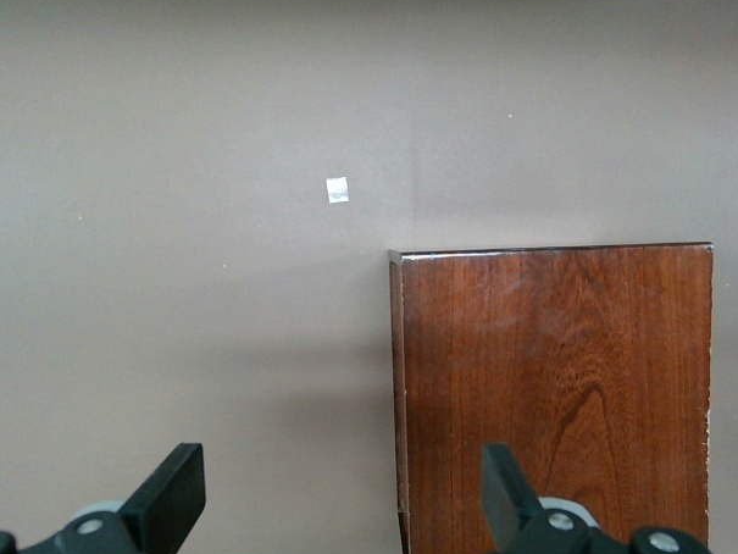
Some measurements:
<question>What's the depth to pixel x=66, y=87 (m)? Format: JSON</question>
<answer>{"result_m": 0.57}</answer>
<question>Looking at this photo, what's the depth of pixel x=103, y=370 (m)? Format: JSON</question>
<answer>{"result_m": 0.59}</answer>
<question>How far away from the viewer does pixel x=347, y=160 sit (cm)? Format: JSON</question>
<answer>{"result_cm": 58}</answer>
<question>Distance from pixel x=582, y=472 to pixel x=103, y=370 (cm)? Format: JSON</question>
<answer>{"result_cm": 55}</answer>
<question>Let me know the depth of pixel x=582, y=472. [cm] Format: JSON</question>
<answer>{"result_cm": 39}</answer>
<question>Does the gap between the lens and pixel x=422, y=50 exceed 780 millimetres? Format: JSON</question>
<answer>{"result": false}</answer>
